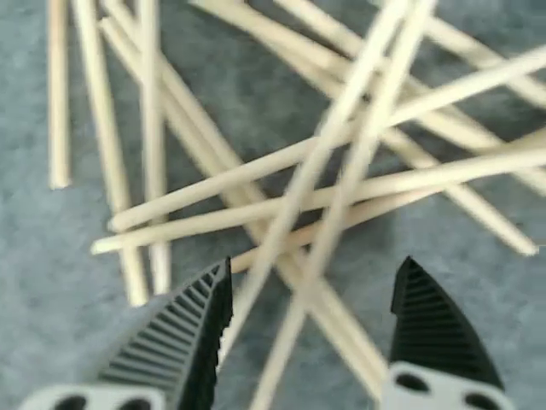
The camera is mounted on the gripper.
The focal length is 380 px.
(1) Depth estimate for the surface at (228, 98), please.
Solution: 14.1 cm
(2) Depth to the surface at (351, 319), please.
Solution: 14.2 cm
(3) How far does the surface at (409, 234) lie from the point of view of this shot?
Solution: 13.5 cm
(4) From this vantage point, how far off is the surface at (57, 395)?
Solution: 7.2 cm
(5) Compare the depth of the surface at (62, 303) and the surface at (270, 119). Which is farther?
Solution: the surface at (62, 303)
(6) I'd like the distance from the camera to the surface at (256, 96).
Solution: 14.0 cm
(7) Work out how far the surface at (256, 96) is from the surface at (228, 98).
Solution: 1.0 cm
